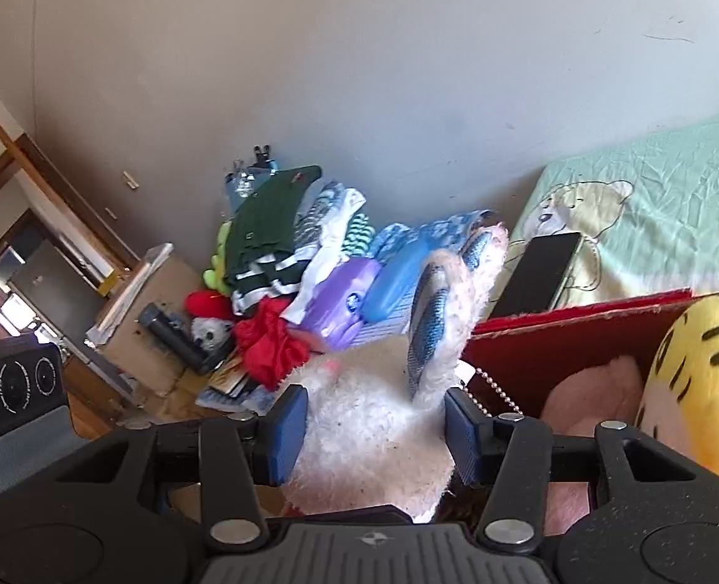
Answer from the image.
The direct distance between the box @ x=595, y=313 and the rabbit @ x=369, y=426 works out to 0.176 meters.
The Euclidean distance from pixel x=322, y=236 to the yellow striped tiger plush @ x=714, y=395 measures 0.702 meters.
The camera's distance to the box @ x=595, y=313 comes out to 0.241 meters.
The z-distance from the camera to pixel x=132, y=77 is 1.096 meters.
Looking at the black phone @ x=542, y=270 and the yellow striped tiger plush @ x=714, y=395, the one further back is the black phone.
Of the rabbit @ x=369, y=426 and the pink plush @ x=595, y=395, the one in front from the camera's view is the rabbit.
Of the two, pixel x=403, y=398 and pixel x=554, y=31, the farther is pixel x=554, y=31.
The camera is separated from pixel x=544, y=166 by 0.682 meters.
